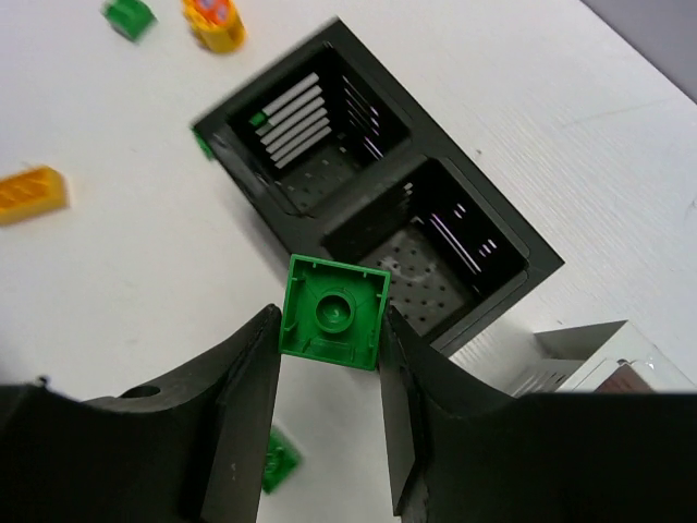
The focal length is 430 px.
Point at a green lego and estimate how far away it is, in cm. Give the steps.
Pixel: (334, 304)
Opposite edges: (324, 360), (342, 264)
Span in pixels = √((342 - 324)² + (360 - 264)²) = 98 px
Physical span ≈ 3.3 cm
Distance = focal length · physical span / span in pixels = 430 · 3.3 / 98 = 14.5 cm
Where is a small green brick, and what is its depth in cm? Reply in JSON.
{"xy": [284, 458], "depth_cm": 30.6}
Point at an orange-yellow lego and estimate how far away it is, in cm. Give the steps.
Pixel: (33, 193)
Opposite edges: (21, 172), (35, 214)
Span in pixels = √((35 - 21)² + (214 - 172)²) = 44 px
Physical span ≈ 3.8 cm
Distance = focal length · physical span / span in pixels = 430 · 3.8 / 44 = 37.1 cm
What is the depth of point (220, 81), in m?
0.39
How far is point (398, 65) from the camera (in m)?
0.38
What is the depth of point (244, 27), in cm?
40.3
